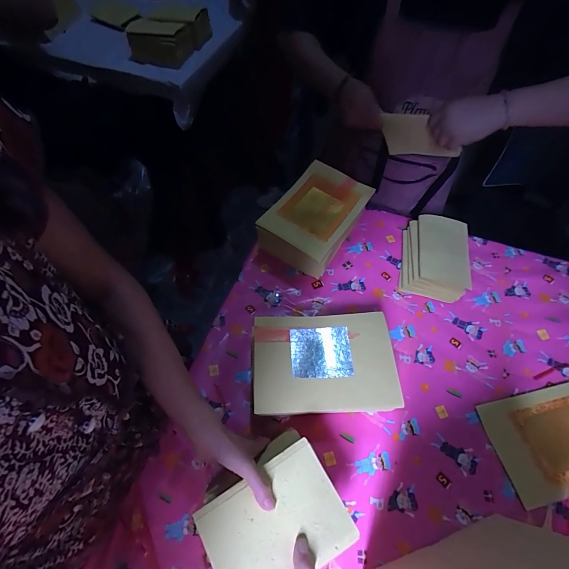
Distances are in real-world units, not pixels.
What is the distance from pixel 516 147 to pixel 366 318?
3.136 ft

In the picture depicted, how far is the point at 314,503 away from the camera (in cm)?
38.8

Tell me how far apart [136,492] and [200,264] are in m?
1.175

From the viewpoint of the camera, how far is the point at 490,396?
575 millimetres

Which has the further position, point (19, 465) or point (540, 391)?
point (540, 391)

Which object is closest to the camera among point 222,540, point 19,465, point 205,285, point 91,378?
point 19,465

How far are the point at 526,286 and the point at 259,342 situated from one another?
59.2 cm

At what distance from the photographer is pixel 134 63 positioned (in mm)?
1007

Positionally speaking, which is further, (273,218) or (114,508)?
(273,218)

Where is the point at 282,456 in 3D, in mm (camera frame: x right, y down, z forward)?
(-2, 226, 413)

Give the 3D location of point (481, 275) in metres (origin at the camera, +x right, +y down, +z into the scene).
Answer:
(0.435, -0.019, 0.696)

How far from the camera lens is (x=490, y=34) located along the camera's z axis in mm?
561

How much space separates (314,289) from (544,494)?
1.677 feet

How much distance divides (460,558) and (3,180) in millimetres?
607

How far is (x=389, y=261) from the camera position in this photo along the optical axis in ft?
2.354

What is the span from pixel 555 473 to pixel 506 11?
78.3 centimetres

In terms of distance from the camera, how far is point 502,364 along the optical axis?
604mm

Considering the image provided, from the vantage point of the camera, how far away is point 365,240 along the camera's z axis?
753mm

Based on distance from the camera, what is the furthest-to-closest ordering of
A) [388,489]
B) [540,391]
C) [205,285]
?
[205,285] > [540,391] > [388,489]

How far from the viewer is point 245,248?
1.627 m

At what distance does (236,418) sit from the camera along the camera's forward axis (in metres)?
0.560

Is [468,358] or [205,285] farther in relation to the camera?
[205,285]

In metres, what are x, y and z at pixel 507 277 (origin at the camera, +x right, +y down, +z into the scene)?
(0.491, -0.016, 0.693)
